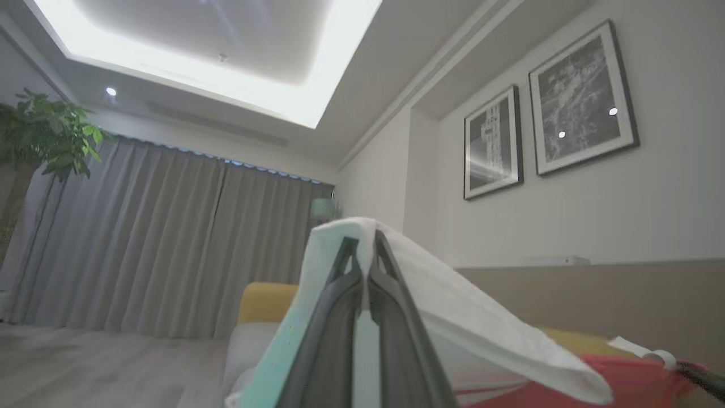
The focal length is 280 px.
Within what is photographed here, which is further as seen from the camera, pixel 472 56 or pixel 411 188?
pixel 411 188

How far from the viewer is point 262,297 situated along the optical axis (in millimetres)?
2498

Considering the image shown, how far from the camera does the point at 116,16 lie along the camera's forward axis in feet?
5.999

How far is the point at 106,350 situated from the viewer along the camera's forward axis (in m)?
2.046

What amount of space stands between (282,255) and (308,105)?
183.8 centimetres

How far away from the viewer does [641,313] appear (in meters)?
0.703

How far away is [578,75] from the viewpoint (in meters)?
1.161

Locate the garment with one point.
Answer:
(453, 317)

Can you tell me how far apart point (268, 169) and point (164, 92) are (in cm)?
129.9

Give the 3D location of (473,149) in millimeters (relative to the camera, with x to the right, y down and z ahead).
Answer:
(694, -418, 1714)

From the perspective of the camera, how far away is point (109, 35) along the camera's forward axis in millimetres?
1999

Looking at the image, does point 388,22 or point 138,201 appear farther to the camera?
point 138,201

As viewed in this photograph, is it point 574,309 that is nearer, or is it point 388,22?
point 574,309

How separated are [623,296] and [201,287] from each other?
345.0cm

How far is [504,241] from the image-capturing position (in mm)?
1396

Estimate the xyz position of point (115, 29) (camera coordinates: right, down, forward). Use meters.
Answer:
(-1.830, -1.388, 1.938)

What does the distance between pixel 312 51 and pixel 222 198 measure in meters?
2.066

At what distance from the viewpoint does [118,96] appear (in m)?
2.666
